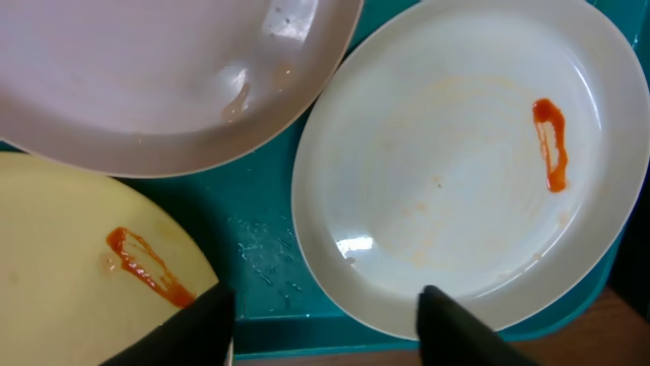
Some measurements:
The sideways correction needed to align the end effector with the smeared white plate at pixel (x=428, y=207) is 58 mm to the right.
The tray at pixel (x=229, y=201) is located 96 mm from the end effector's fingertips.
Measured along the approach axis, the fingertips are short of the smeared white plate at pixel (x=428, y=207) by 90 mm.
